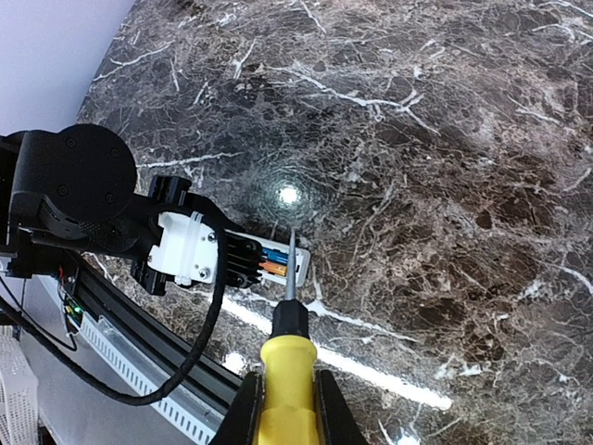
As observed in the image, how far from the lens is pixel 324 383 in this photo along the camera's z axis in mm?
80

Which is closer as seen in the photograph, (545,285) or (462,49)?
(545,285)

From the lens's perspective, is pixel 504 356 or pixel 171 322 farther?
pixel 171 322

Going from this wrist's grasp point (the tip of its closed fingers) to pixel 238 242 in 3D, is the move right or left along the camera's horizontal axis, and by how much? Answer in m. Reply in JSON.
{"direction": "left", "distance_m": 0.033}

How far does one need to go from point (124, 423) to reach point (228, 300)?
305 millimetres

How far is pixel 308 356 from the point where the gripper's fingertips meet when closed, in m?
0.01

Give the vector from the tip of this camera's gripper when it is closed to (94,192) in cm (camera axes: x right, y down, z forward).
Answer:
(-10.0, -6.8, 5.0)

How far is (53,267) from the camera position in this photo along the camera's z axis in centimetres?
49.4

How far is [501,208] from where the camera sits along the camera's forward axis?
0.794 feet

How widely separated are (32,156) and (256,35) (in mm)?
372

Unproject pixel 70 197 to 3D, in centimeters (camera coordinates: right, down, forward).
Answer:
(-10.9, -1.3, 13.3)

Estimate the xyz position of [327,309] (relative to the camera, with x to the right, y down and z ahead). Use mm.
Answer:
(38, 82, 297)

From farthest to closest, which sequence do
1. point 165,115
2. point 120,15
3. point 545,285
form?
point 120,15
point 165,115
point 545,285

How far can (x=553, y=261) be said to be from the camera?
0.21 m

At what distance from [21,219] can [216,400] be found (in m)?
0.29

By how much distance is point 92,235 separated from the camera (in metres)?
0.19

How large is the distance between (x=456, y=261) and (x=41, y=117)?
2.725 ft

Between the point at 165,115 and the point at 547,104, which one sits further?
the point at 165,115

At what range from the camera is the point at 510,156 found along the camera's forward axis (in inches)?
9.56

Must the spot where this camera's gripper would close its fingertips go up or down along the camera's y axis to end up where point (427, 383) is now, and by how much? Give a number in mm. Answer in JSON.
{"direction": "down", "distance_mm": 93}

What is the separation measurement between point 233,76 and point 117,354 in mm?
446

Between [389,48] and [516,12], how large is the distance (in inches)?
6.80

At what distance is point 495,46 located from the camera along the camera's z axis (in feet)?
0.85

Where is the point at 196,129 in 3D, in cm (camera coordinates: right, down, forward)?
(-12.5, -12.9, 41.1)

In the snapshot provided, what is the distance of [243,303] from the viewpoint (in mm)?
337

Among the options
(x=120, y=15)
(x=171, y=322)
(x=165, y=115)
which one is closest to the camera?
(x=171, y=322)

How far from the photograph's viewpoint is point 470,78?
10.54 inches
